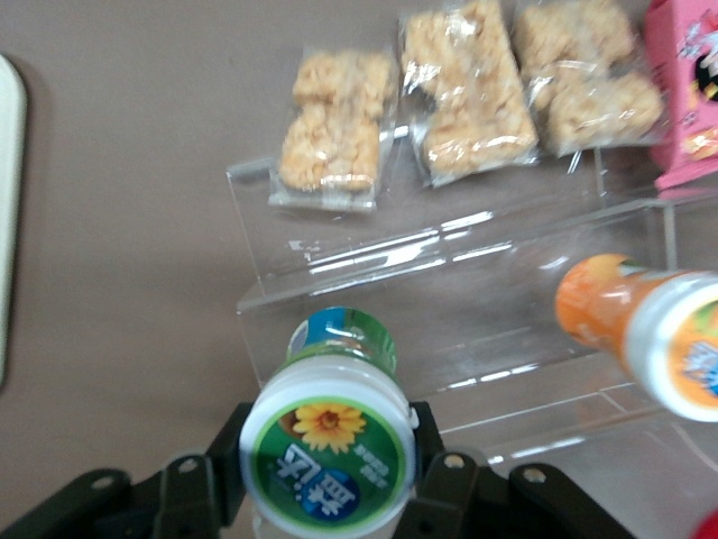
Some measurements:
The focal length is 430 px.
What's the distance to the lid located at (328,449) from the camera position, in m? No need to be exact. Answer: about 0.13 meters
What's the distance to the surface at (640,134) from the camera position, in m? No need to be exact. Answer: about 0.25 meters
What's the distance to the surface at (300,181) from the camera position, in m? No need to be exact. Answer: about 0.26 meters
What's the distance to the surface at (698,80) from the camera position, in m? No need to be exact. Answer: about 0.24 meters
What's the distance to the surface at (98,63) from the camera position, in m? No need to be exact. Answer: about 0.30 meters
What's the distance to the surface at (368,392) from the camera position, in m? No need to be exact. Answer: about 0.13 meters
